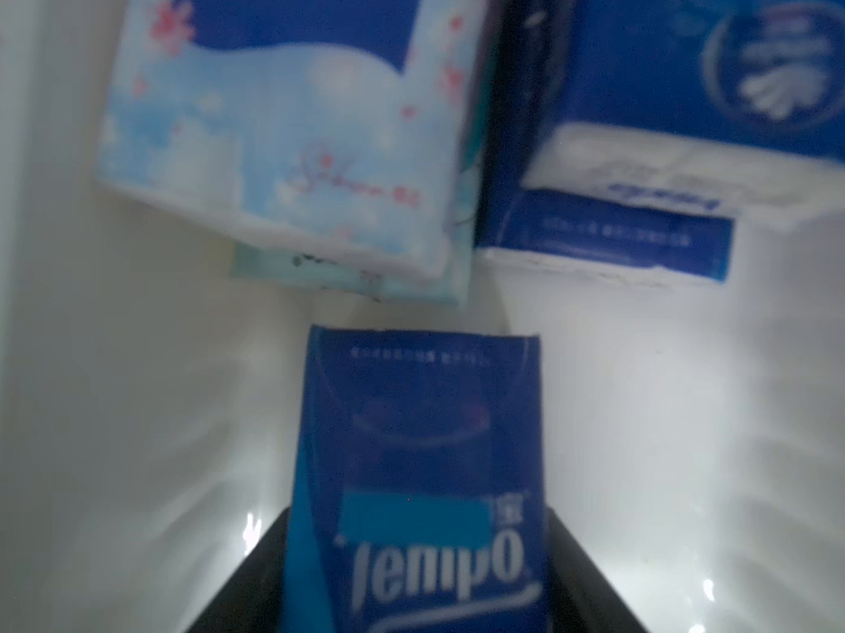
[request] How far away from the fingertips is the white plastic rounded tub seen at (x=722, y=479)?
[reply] Close to 3.4 inches.
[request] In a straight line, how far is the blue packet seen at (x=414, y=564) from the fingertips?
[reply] roughly 1.2 inches
